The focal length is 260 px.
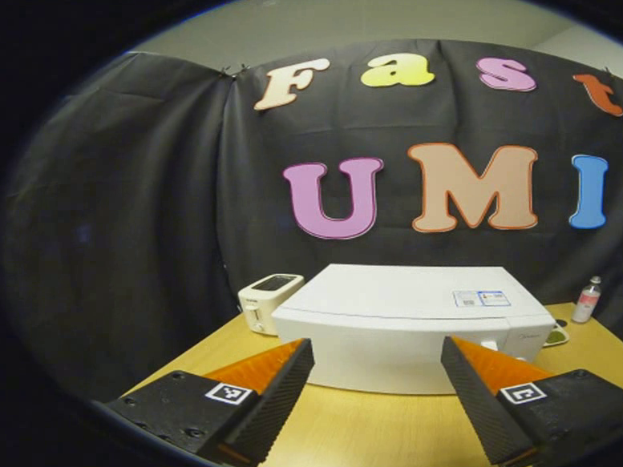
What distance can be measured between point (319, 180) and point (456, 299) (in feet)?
1.779

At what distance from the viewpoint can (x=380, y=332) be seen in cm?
29.7

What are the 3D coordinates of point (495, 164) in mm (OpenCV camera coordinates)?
(470, -222, 528)

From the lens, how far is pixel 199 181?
2.634 feet

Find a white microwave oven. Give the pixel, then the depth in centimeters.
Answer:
(410, 326), 28.5 centimeters

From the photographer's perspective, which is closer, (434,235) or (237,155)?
(434,235)

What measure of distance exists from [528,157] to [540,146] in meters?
0.055

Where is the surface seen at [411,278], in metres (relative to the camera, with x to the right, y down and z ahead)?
(0.188, 0.097, 0.450)

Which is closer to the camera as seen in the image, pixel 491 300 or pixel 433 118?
pixel 491 300

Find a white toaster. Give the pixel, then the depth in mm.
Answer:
(268, 296), 626 mm

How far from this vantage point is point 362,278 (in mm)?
479

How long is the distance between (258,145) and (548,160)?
887mm

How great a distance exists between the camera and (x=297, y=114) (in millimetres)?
756

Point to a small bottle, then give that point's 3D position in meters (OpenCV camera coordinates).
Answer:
(587, 300), at (0.726, 0.205, 0.358)

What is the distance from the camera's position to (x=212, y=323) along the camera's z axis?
0.843 meters

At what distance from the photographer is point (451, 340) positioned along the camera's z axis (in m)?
0.127

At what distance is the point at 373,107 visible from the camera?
66.4 cm

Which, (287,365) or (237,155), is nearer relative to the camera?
(287,365)

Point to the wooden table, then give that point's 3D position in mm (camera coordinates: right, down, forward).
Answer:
[362,434], at (53, 370, 288)

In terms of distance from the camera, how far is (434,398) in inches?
13.08

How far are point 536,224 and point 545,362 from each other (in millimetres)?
420
